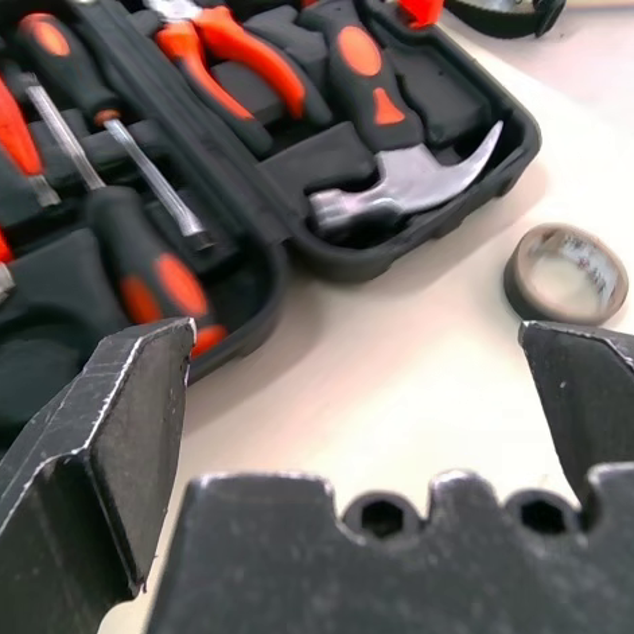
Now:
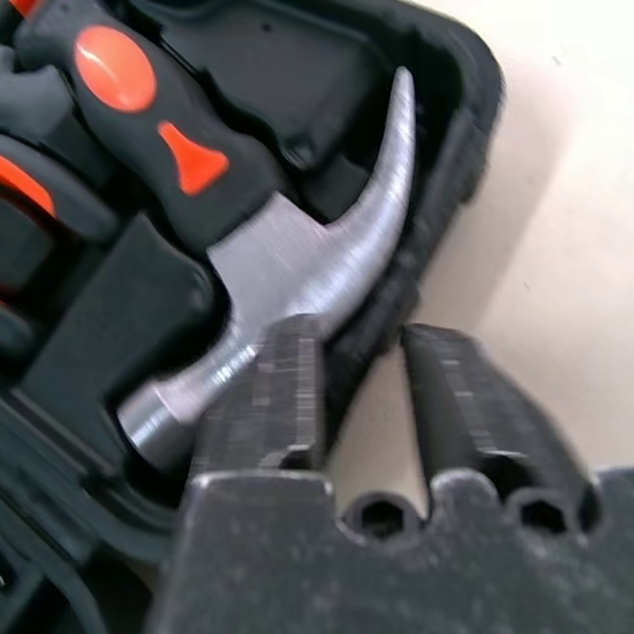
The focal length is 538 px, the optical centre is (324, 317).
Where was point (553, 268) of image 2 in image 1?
[480, 296]
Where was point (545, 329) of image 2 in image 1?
[467, 323]
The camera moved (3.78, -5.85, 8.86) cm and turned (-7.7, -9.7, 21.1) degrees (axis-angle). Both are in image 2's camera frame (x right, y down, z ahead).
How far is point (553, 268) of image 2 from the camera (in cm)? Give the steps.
In image 1: (480, 296)
Lens distortion: small
Corrected for the turn = (480, 296) rotated by (7.7, 9.7, -21.1) degrees = (554, 143)
Shift in y = 143 - 268 = -125 px
Pixels from centre = 143 - 317 = -174 px
Depth = (focal length × move down - pixels from centre × move ahead) / shift = (538 × (-5.85) - (-174) × 8.86) / (-125) = (-3147.3 - (-1541.64)) / (-125) = -1605.66 / (-125) = 12.8 cm
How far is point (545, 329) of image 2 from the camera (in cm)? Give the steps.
In image 1: (467, 323)
Lens distortion: small
Corrected for the turn = (467, 323) rotated by (7.7, 9.7, -21.1) degrees = (549, 176)
Shift in y = 176 - 329 = -153 px
Pixels from centre = 176 - 317 = -141 px
Depth = (focal length × move down - pixels from centre × move ahead) / shift = (538 × (-5.85) - (-141) × 8.86) / (-153) = (-3147.3 - (-1249.26)) / (-153) = -1898.04 / (-153) = 12.4 cm
